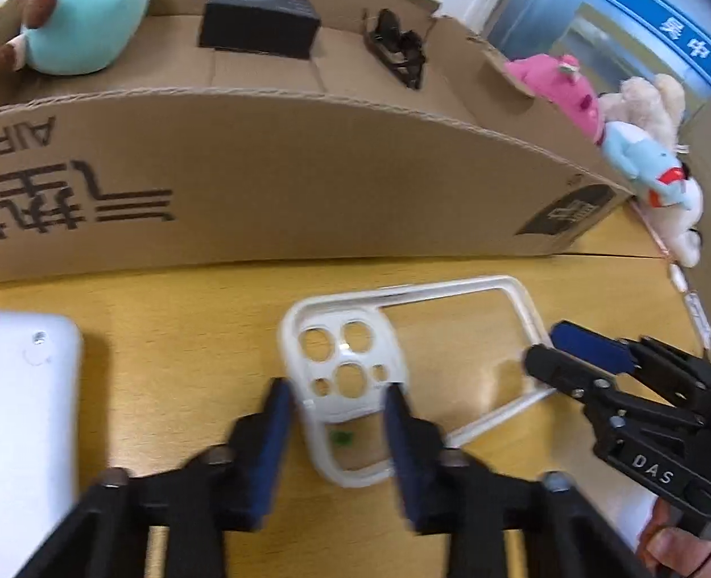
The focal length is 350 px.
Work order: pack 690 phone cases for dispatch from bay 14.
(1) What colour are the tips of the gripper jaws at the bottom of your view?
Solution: The tips of the jaws are dark blue.
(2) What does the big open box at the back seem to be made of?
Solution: It seems to be made of brown corrugated cardboard.
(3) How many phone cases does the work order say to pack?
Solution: The work order says to pack 690 phone cases.
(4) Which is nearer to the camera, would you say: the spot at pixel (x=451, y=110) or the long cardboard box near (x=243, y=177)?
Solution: long cardboard box near (x=243, y=177)
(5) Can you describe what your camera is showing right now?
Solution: I see a clear phone case with camera cutouts lying on a yellowish wooden surface between dark gripper jaws, with another gripper on the right, an open box holding a few items behind it, and some soft toys at the upper right.
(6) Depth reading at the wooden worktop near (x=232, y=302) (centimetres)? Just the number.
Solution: 13.6
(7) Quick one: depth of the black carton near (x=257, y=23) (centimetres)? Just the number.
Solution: 21.9
